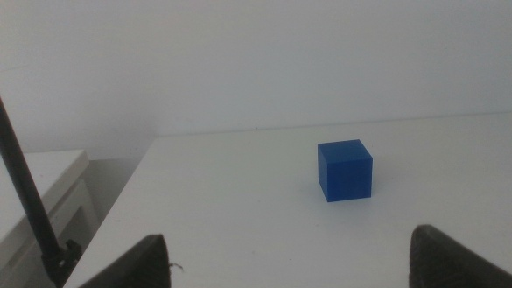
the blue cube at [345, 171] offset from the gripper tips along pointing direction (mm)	289
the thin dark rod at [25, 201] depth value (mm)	438
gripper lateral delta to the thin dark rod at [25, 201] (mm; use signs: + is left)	284
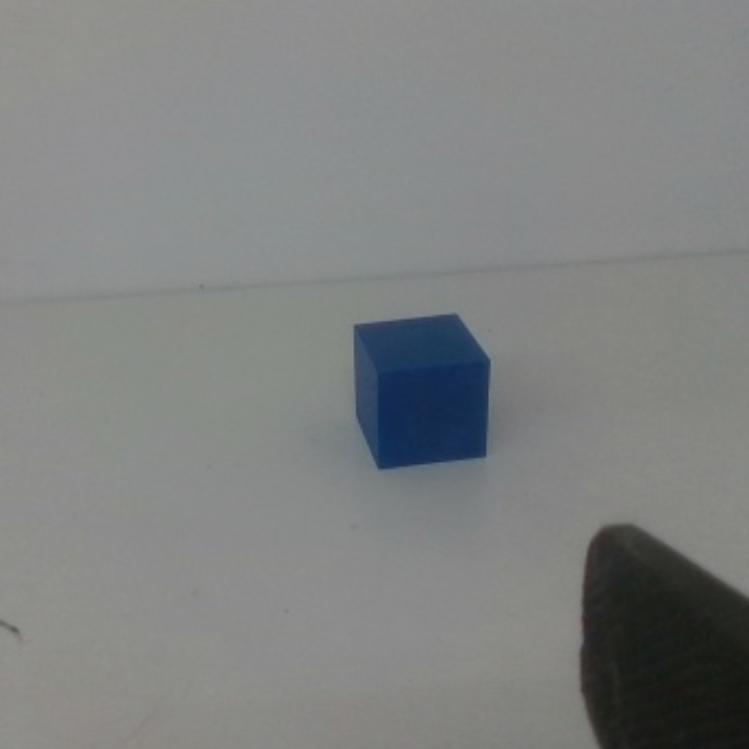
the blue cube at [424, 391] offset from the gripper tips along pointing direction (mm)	289
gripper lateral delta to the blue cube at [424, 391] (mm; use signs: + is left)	-67
